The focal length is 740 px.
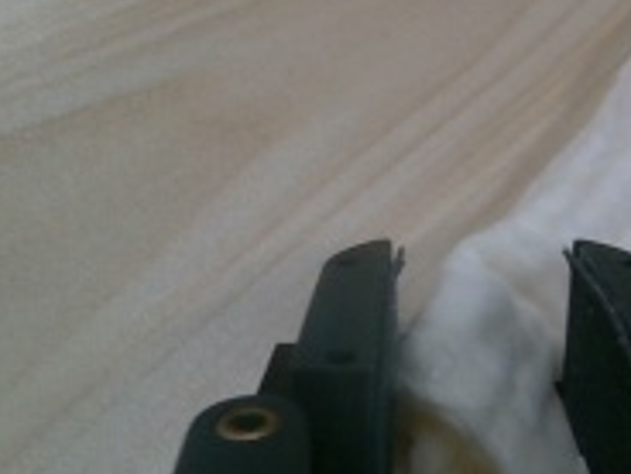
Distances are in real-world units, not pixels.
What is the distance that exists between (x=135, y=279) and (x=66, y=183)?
0.020 meters

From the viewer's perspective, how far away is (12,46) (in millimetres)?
133

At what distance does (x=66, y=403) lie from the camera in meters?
0.101

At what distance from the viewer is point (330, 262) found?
95 mm

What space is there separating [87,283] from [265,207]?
0.029 m

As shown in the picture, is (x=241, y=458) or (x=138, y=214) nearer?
(x=241, y=458)

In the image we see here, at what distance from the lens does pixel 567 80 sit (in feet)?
0.494

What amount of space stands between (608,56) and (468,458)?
10.9cm

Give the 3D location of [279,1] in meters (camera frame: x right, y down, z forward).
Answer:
(-0.007, -0.046, 0.150)

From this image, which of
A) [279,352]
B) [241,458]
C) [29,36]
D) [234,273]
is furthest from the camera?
[29,36]

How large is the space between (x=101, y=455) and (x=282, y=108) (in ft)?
0.218

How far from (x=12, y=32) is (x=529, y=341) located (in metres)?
0.102

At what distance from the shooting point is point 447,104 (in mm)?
141

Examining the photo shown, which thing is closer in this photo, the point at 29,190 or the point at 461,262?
the point at 461,262

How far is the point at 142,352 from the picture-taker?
106 millimetres

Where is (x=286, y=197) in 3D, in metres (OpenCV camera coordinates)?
(-0.004, -0.006, 0.124)

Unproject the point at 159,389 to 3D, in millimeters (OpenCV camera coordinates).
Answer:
(-21, 21, 104)

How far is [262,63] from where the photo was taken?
140 millimetres

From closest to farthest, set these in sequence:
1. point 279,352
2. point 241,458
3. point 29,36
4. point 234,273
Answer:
1. point 241,458
2. point 279,352
3. point 234,273
4. point 29,36

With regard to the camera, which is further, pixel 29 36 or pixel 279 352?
pixel 29 36

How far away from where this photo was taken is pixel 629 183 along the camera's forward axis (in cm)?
11.1

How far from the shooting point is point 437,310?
0.093 metres
